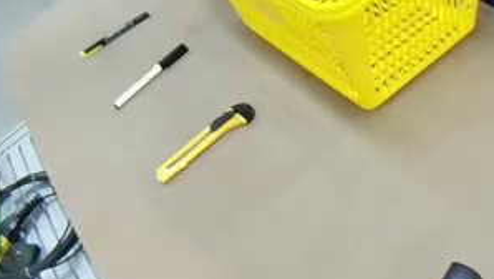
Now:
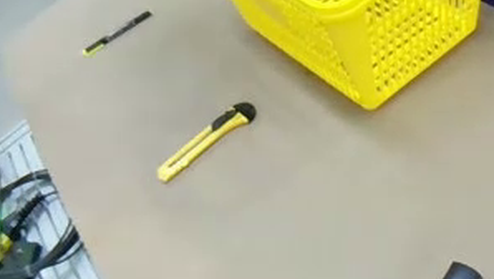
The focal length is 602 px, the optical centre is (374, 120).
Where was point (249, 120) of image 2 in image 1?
[248, 121]
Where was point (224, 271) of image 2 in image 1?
[223, 272]
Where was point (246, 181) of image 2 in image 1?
[244, 182]
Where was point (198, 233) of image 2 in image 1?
[196, 234]
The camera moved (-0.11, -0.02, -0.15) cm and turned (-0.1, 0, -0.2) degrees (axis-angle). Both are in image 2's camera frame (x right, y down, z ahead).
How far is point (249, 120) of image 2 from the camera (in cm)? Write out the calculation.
Match in image 1: (248, 121)
Lens distortion: small
Corrected for the turn = (248, 121) rotated by (0.1, 0, 0.2) degrees = (248, 120)
Disparity in x = 248 − 249 = -1 px, too small to triangulate
Estimated depth ≈ 72.9 cm
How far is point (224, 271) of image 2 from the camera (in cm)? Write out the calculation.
Match in image 1: (223, 272)
Lens distortion: too large to triangulate
Estimated depth ≈ 59.9 cm
